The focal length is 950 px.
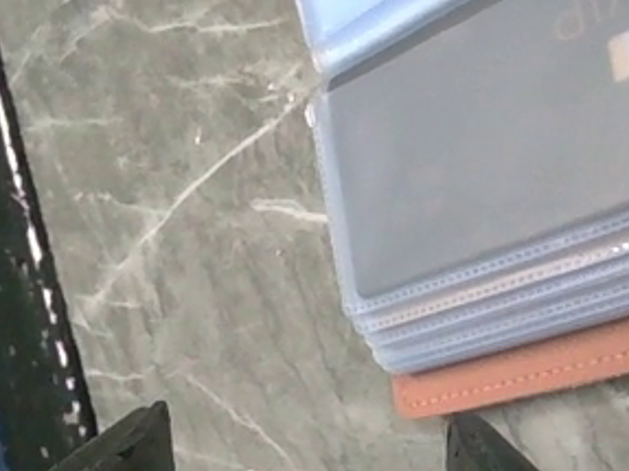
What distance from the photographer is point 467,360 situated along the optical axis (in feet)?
0.69

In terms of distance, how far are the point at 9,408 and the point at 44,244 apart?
2.79 inches

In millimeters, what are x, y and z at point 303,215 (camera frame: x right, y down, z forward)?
(-3, -5, 256)

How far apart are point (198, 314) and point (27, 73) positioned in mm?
119

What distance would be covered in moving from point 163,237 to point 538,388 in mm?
140

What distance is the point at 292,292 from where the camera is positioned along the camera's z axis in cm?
26.0

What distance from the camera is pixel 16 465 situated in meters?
0.37

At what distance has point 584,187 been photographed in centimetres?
17.7

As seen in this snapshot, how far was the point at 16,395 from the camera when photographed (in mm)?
364

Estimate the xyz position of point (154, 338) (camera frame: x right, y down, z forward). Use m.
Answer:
(-0.051, 0.033, 0.304)

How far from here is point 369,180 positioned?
0.704ft

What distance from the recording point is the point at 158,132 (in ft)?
0.97

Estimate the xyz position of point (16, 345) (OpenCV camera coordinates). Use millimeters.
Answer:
(-113, 42, 361)

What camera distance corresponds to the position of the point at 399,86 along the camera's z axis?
21.1cm

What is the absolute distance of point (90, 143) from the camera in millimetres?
321

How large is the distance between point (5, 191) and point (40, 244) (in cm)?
2.8
